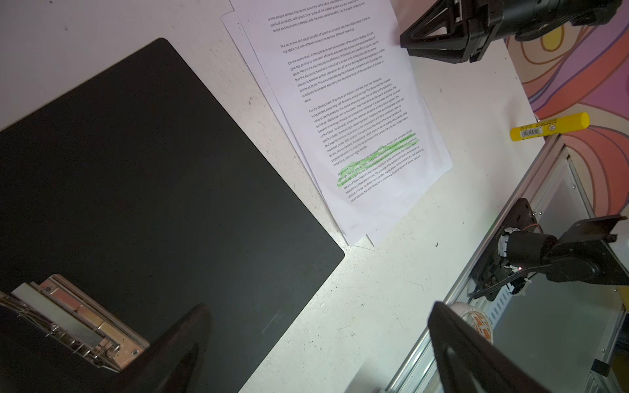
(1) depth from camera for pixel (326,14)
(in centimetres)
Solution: ~28.7cm.
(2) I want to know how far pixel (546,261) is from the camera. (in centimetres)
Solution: ~33.3cm.
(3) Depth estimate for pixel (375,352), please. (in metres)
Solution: ~0.314m.
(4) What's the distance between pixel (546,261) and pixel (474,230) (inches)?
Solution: ~3.8in.
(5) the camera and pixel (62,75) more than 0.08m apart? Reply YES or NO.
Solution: YES.
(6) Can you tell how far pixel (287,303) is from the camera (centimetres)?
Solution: ~26.4cm.
